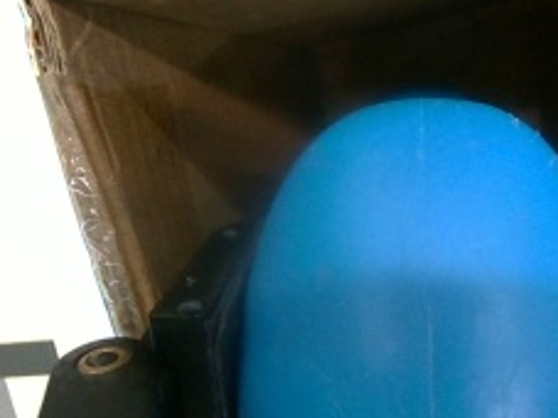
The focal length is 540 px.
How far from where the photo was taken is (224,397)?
72mm

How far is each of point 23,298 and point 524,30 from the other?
29.7 cm

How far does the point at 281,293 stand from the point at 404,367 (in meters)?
0.02

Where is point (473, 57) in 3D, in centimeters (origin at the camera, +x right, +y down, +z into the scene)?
(7.7, -6.0, 20.4)

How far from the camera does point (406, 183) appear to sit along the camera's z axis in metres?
0.07

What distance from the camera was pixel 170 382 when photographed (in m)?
0.07

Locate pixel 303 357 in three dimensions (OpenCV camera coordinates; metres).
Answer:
(0.003, 0.019, 0.068)

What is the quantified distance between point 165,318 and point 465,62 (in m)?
0.18

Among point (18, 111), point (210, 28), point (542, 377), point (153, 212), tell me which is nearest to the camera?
point (542, 377)

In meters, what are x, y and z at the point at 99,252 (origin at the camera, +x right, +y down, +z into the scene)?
(-0.028, 0.007, 0.089)

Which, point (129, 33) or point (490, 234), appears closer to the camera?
point (490, 234)

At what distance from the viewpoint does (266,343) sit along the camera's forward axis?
0.07 metres

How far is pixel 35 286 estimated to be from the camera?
32.1 cm

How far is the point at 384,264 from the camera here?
68mm

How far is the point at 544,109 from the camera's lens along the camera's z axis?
194 millimetres

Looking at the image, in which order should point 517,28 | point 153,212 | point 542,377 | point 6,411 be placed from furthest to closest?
point 6,411 → point 517,28 → point 153,212 → point 542,377

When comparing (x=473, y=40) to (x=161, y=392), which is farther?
(x=473, y=40)

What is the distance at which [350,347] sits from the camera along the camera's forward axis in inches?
2.57

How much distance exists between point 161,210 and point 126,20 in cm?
3.3

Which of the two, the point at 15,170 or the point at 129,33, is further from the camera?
the point at 15,170

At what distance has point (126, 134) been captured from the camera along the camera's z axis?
3.75 inches

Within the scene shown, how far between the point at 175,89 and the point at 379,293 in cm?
6.6
